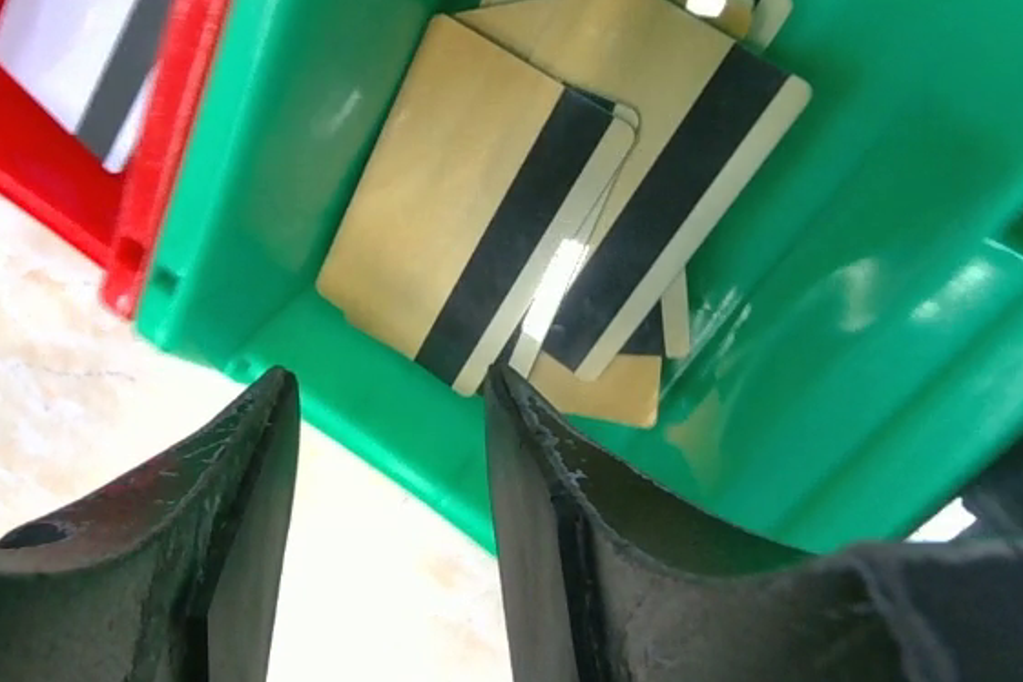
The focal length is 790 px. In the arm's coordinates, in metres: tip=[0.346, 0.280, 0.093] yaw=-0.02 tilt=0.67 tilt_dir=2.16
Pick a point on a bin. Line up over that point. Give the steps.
Bin: at (941, 256)
Where the gripper would land: (491, 283)
Error right in the image ≈ 0.082 m
Error up in the image ≈ 0.036 m
Image right, in the arm's axes = (cos(yaw), sin(yaw)) = (cos(-0.02), sin(-0.02)) = (1.000, -0.020)
Image up, in the arm's axes = (-sin(yaw), cos(yaw)) = (0.020, 1.000)
Move = error right * image right + error up * image up = 0.082 * (1.000, -0.020) + 0.036 * (0.020, 1.000) = (0.083, 0.034) m
New position = tip + move = (0.346, 0.280) + (0.083, 0.034) = (0.429, 0.314) m
Length of the move = sqrt(0.083^2 + 0.034^2) = 0.090 m
Lined up before the move (within 0.02 m)? 0.090 >= 0.02, so no
